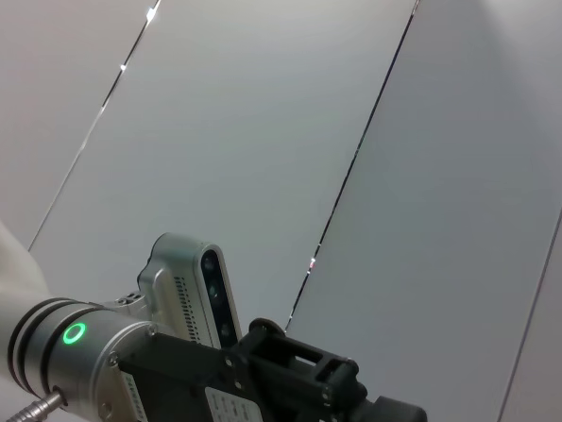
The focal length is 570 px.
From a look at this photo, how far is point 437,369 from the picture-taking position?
67.3 centimetres

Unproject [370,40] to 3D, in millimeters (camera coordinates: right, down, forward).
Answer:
(156, -298, 1004)

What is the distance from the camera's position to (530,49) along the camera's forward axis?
0.788 m

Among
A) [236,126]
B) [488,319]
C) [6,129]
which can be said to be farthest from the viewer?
[236,126]

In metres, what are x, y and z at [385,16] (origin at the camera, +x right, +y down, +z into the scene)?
(0.185, -0.343, 1.017)

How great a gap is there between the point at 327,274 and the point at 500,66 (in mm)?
399

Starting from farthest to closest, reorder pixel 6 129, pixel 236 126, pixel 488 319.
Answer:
pixel 236 126
pixel 6 129
pixel 488 319

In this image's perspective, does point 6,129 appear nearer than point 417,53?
Yes

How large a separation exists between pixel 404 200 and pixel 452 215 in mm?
100

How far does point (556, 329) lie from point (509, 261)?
103mm

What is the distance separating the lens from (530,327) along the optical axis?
0.609m

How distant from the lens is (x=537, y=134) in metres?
0.714

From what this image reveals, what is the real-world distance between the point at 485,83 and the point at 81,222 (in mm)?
599

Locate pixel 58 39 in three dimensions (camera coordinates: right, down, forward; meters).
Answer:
(-0.295, -0.228, 0.770)

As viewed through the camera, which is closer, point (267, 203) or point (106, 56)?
point (106, 56)

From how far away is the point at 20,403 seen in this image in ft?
2.457

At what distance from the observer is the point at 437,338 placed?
0.693 m

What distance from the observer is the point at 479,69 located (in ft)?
2.785

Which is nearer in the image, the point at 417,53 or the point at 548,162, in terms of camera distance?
the point at 548,162

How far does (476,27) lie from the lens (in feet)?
2.940

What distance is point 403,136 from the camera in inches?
36.21

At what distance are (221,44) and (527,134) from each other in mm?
456

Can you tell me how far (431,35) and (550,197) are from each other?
432mm
